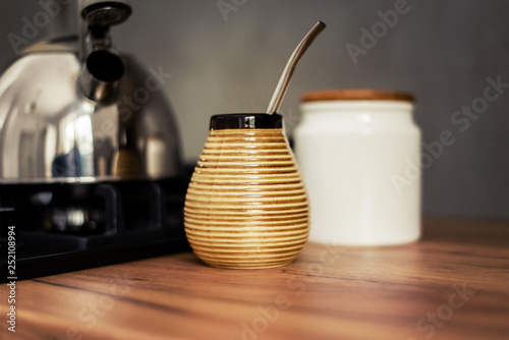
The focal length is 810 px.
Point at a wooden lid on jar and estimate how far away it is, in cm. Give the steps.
Location: (356, 95)
Edges: (301, 96), (414, 97)
Size in pixels = sqrt((414 - 301)^2 + (97 - 96)^2) = 113 px
Physical size ≈ 9.8 cm
Depth = focal length * physical size / size in pixels = 810 * 9.8 / 113 = 70.2 cm
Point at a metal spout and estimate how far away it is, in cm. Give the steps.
Location: (102, 76)
Edges: (94, 101), (109, 51)
Size in pixels = sqrt((109 - 94)^2 + (101 - 51)^2) = 52 px
Physical size ≈ 4.4 cm
Depth = focal length * physical size / size in pixels = 810 * 4.4 / 52 = 68.5 cm
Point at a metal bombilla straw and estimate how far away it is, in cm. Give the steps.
Location: (292, 67)
Edges: (268, 113), (318, 21)
Size in pixels = sqrt((318 - 268)^2 + (113 - 21)^2) = 105 px
Physical size ≈ 8.1 cm
Depth = focal length * physical size / size in pixels = 810 * 8.1 / 105 = 62.5 cm
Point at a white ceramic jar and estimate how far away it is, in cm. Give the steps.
Location: (360, 167)
Edges: (346, 90), (375, 244)
Size in pixels = sqrt((375 - 346)^2 + (244 - 90)^2) = 157 px
Physical size ≈ 13.6 cm
Depth = focal length * physical size / size in pixels = 810 * 13.6 / 157 = 70.2 cm
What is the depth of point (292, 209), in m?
0.602
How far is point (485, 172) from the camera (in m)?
0.863
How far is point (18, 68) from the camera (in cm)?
72.3
